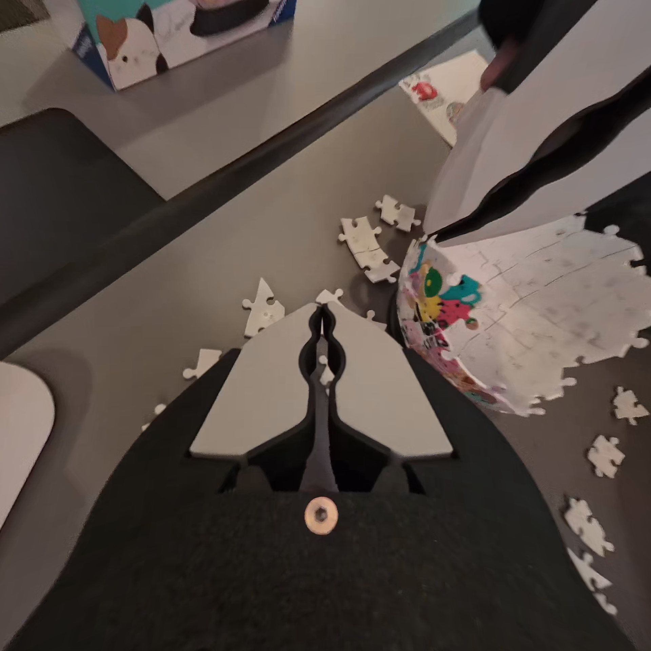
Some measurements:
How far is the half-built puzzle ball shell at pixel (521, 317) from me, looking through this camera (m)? ~0.207 m
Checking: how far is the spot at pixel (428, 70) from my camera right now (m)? ~0.300 m
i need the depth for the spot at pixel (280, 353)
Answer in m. ~0.093 m
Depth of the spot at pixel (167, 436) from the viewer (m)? ~0.067 m
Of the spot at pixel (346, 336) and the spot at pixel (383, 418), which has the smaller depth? the spot at pixel (383, 418)
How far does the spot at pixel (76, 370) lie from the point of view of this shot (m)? ~0.150 m
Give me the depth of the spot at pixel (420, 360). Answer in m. ~0.090 m
